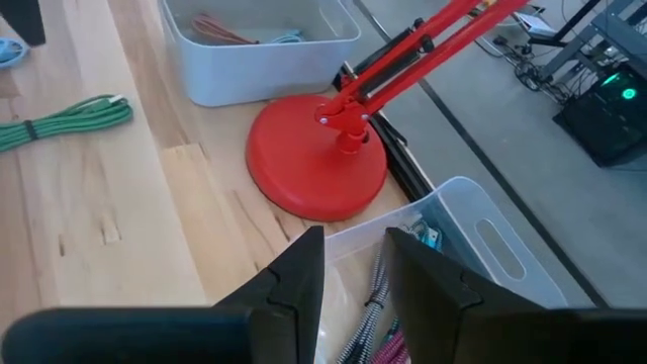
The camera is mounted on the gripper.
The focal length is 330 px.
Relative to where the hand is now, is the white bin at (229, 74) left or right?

Left, as far as I can tell.

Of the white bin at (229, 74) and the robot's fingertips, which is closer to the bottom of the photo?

The robot's fingertips are closer to the bottom edge than the white bin at (229, 74).

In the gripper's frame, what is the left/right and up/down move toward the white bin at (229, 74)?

Move 10 cm left and 4 cm up.

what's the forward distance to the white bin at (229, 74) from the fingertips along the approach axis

Around 24 cm forward.

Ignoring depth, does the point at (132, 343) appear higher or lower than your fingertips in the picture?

In the picture, the point at (132, 343) appears lower than the fingertips.

